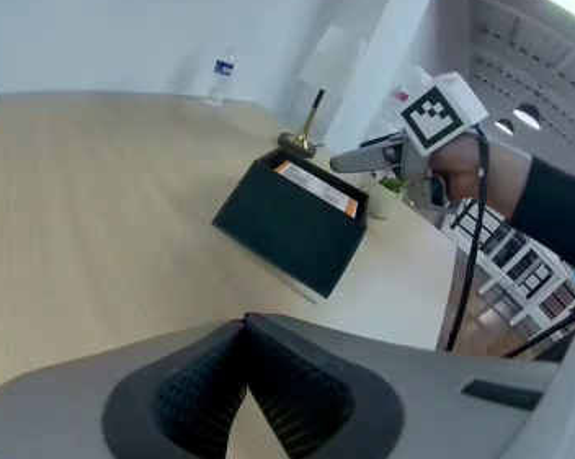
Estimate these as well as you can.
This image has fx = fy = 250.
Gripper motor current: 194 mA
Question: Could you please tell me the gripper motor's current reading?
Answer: The gripper motor current is 194 mA.

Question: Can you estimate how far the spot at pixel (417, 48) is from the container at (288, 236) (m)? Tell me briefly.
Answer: They're about 1.942 m apart.

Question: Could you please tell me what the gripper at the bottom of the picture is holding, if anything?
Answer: Nothing; it appears empty.

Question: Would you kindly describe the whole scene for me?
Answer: A light wooden table holds a dark open-top box with a white and orange item inside, along with a lamp and a plastic bottle near the back. On the right, a person's hand holds a gripper device with a black-and-white marker cube on it. Part of another gripper is visible along the bottom, and white furniture and hanging lights can be seen in the background.

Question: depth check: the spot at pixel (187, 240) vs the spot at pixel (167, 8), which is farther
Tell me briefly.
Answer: The spot at pixel (167, 8) sits farther back.

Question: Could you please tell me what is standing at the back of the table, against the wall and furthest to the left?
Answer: A clear plastic bottle.

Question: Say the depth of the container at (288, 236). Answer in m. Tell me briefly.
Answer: Looks like 0.357 m.

